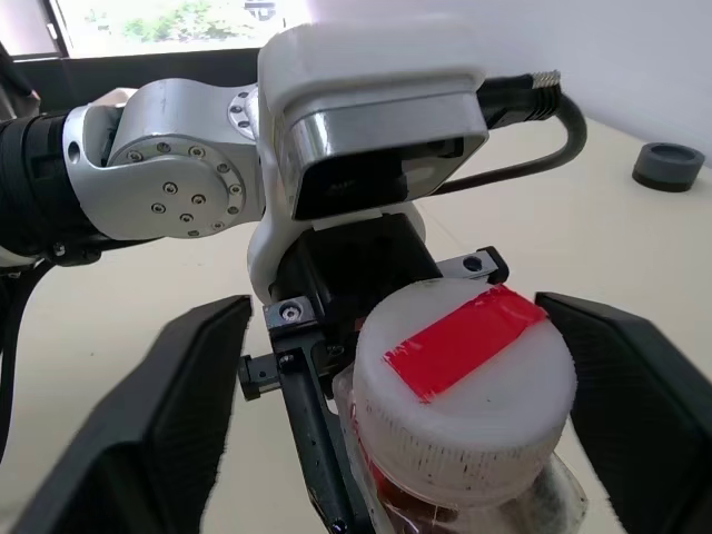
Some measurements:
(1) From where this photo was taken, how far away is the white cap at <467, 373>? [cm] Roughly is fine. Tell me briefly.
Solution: It's roughly 8 centimeters from the lens.
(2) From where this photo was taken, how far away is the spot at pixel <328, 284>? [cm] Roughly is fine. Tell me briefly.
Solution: It's roughly 13 centimeters from the lens.
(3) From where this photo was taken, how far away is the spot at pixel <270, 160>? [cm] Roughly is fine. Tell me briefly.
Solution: It's roughly 12 centimeters from the lens.
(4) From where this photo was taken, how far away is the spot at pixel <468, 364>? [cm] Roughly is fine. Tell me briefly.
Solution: It's roughly 8 centimeters from the lens.
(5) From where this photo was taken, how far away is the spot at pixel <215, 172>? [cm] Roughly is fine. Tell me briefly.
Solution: It's roughly 18 centimeters from the lens.
